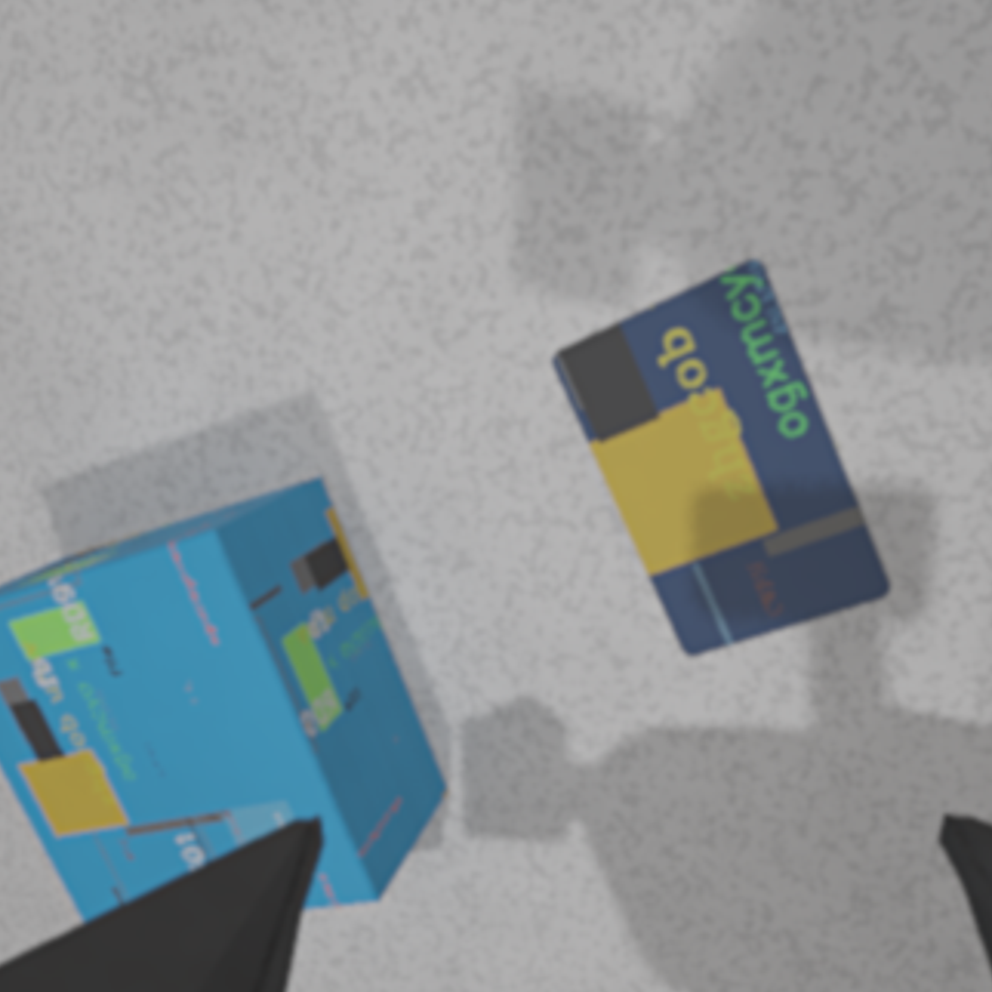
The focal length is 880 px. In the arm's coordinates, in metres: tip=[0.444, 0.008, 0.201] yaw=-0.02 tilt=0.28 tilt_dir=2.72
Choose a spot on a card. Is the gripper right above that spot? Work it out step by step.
Card: at (722, 463)
Going straight down, the gripper lands at: (707, 551)
Offset right in the picture ≈ 0.002 m
Offset up in the picture ≈ 0.023 m
Picture right, in the arm's axes = (cos(yaw), sin(yaw)) = (cos(-0.02), sin(-0.02)) = (1.000, -0.020)
Picture up, in the arm's axes = (-sin(yaw), cos(yaw)) = (0.020, 1.000)
Move = offset right · picture right + offset up · picture up = 0.002 · (1.000, -0.020) + 0.023 · (0.020, 1.000) = (0.002, 0.023) m
Target = tip + move = (0.444, 0.008) + (0.002, 0.023) = (0.446, 0.031) m
Distance to move = √(0.002² + 0.023²) = 0.023 m
Lined up (within 0.02 m)? 0.023 ≥ 0.02, so no
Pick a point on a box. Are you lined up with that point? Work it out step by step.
Box: at (198, 700)
Going straight down, the gripper lands at: (707, 551)
Offset right in the picture ≈ -0.116 m
Offset up in the picture ≈ -0.031 m
Picture right, in the arm's axes = (cos(yaw), sin(yaw)) = (cos(-0.02), sin(-0.02)) = (1.000, -0.020)
Picture up, in the arm's axes = (-sin(yaw), cos(yaw)) = (0.020, 1.000)
Move = offset right · picture right + offset up · picture up = -0.116 · (1.000, -0.020) + (-0.031) · (0.020, 1.000) = (-0.117, -0.029) m
Target = tip + move = (0.444, 0.008) + (-0.117, -0.029) = (0.327, -0.021) m
Distance to move = √((-0.117)² + (-0.029)²) = 0.121 m
Lined up (within 0.02 m)? 0.121 ≥ 0.02, so no
